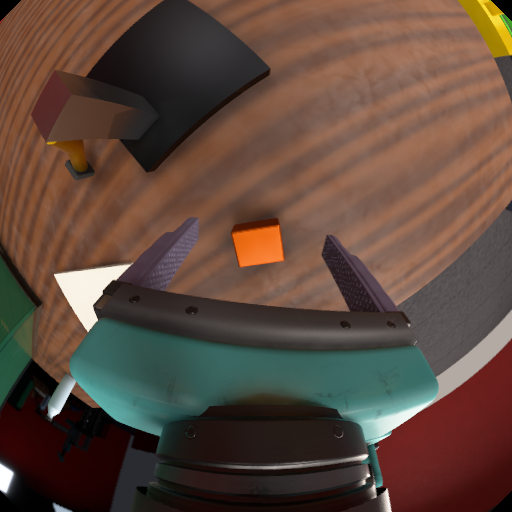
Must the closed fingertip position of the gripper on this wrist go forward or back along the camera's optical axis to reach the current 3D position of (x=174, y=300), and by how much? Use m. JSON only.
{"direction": "back", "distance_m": 0.133}

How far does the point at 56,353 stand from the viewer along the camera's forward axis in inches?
20.59

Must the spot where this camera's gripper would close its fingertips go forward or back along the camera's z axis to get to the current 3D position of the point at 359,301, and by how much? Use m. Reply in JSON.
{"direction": "back", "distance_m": 0.084}

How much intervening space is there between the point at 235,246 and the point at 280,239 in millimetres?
55

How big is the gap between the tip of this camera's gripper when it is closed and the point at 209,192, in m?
0.100

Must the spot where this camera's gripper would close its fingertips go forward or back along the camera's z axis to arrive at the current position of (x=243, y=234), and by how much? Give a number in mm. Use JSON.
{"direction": "forward", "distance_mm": 38}

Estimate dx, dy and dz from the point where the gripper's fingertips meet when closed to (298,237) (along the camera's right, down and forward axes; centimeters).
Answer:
(5.1, -0.5, 7.0)

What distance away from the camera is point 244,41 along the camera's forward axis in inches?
6.26

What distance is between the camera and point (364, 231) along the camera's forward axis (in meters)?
0.270

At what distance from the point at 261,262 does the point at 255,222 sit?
5.1 centimetres

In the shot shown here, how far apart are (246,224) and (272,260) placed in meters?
0.056

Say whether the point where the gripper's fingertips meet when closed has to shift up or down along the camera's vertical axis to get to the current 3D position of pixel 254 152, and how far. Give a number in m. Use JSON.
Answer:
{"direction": "up", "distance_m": 0.104}

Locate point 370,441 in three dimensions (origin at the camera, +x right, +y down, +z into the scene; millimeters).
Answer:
(348, 563, 387)

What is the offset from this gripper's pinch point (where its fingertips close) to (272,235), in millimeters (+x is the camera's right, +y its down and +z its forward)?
(13, -5, 38)

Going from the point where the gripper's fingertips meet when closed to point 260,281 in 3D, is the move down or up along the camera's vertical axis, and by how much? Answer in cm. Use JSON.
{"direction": "down", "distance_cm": 5.8}

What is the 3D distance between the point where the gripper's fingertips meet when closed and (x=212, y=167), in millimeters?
112

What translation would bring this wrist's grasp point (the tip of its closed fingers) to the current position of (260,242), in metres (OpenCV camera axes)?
(-0.001, 0.003, 0.043)

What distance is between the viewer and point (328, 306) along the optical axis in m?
0.332

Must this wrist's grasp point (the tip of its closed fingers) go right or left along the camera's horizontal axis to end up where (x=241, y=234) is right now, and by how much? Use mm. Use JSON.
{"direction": "left", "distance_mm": 23}

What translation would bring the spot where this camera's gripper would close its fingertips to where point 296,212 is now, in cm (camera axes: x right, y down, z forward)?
(4.6, -3.6, 5.5)
